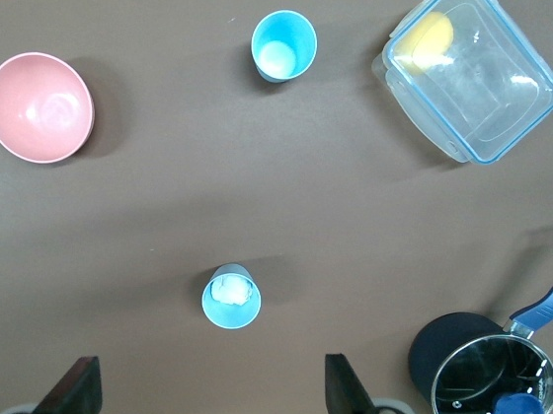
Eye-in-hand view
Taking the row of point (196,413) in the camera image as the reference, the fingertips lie above it.
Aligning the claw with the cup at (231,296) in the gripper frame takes 3 millimeters right and 92 millimeters down.
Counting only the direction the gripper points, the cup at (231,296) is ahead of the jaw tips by 378 millimeters.
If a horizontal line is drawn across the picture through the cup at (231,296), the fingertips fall below it.
